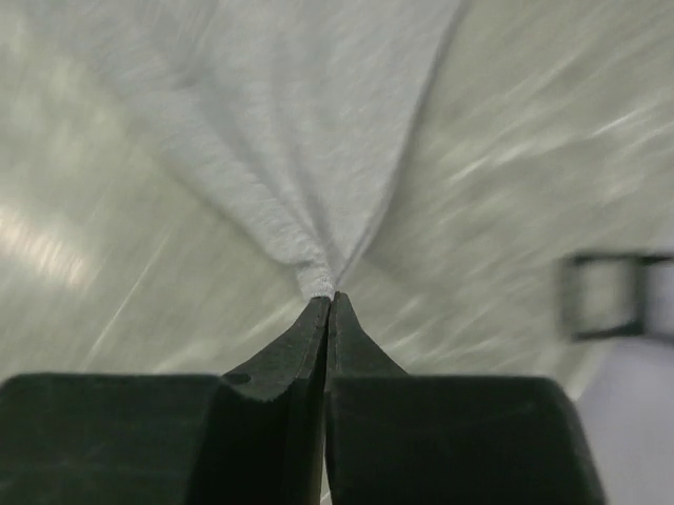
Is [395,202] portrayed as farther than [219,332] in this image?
Yes

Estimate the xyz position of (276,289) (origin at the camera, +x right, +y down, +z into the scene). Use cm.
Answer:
(-4.5, 2.6, 27.2)

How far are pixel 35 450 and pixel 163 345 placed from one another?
248mm

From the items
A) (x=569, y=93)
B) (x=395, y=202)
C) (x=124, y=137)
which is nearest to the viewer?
(x=124, y=137)

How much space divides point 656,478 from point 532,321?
0.14 m

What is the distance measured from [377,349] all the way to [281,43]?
23.9cm

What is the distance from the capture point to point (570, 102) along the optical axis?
318 mm

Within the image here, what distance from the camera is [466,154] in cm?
29.9

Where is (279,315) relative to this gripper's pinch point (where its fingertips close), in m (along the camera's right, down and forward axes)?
(-0.038, 0.024, 0.123)

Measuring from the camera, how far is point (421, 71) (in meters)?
0.29

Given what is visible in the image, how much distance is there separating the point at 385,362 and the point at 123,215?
222 mm

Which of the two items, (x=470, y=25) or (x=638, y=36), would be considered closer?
(x=470, y=25)

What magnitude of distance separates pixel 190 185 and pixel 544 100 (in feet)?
0.87

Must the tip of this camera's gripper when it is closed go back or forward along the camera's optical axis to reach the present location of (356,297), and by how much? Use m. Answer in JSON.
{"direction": "forward", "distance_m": 0.135}

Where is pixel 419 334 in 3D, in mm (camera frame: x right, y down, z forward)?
(53, 60, 296)

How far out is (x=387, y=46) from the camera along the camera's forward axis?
283 mm

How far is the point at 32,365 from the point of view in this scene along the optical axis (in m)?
0.24

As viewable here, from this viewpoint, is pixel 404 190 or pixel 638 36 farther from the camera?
pixel 638 36

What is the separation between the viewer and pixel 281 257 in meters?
0.27

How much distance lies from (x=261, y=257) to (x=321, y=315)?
0.521 ft

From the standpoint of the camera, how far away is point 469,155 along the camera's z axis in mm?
300

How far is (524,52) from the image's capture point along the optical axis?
308 millimetres

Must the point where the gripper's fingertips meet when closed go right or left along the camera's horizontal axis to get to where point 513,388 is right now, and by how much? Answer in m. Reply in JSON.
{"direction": "right", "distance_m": 0.019}

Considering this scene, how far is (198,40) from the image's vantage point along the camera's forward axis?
25.5 cm

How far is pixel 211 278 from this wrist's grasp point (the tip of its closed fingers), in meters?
0.14

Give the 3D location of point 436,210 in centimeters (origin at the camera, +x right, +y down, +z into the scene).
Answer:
(6.5, -2.8, 29.6)

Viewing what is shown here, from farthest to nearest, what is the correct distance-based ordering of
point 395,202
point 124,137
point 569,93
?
point 569,93
point 395,202
point 124,137
